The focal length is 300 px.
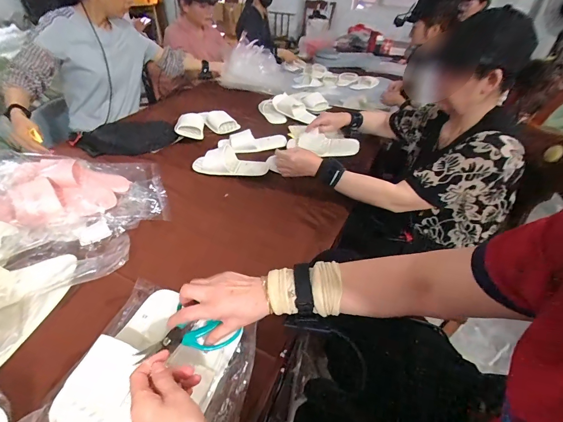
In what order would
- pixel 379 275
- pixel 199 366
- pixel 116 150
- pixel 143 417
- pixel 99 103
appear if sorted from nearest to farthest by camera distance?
pixel 143 417 < pixel 379 275 < pixel 199 366 < pixel 116 150 < pixel 99 103

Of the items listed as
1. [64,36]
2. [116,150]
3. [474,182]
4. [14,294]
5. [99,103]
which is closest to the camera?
[14,294]

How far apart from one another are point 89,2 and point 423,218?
1384 millimetres

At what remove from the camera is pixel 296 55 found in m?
2.439

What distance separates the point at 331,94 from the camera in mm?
1911

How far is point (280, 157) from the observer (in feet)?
2.708

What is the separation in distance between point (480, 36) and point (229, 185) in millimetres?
718

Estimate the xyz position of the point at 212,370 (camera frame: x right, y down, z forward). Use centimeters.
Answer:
(-10.5, 24.1, 45.9)

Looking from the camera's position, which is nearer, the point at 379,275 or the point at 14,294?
the point at 379,275

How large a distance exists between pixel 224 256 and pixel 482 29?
2.573 ft

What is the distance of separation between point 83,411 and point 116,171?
62.5cm

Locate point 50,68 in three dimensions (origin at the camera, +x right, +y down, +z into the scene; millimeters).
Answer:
(-821, -507, 1080)

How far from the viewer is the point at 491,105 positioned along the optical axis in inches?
30.62

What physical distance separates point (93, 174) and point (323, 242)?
2.041ft

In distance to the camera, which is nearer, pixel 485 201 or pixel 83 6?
pixel 485 201

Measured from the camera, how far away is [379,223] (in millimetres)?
949

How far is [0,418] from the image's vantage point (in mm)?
362

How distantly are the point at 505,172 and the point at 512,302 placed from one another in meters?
0.585

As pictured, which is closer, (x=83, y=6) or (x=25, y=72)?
(x=25, y=72)

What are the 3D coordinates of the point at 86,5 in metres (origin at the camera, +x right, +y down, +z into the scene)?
(-0.716, -0.754, 1.114)

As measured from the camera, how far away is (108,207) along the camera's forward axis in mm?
738

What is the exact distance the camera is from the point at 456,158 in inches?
28.97

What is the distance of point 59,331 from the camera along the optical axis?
20.12 inches
